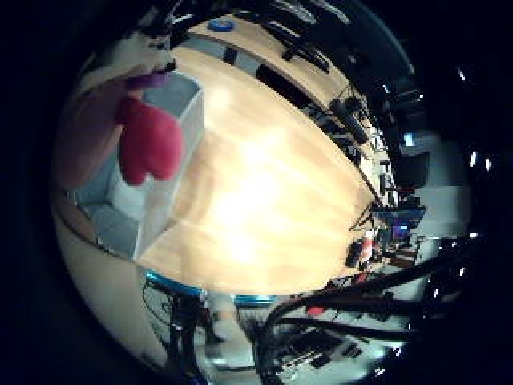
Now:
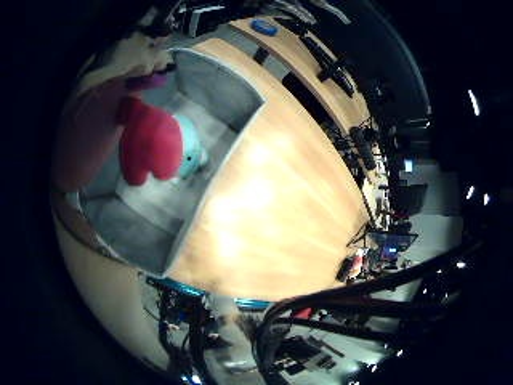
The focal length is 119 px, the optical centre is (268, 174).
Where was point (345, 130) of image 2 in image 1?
[323, 104]
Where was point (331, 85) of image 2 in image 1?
[298, 62]
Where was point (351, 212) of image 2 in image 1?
[350, 192]
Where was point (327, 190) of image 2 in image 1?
[314, 170]
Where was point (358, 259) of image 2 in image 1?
[367, 241]
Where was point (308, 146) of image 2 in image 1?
[282, 127]
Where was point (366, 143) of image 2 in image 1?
[350, 115]
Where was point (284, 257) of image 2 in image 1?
[275, 248]
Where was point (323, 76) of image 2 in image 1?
[287, 54]
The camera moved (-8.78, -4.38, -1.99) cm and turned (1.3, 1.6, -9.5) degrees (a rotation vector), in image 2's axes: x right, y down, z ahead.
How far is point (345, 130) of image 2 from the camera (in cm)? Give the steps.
Match in image 1: (323, 104)
Lens distortion: too large to triangulate
Depth ≈ 49.1 cm
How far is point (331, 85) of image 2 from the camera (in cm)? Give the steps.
Match in image 1: (298, 62)
Lens distortion: too large to triangulate
Depth ≈ 46.3 cm
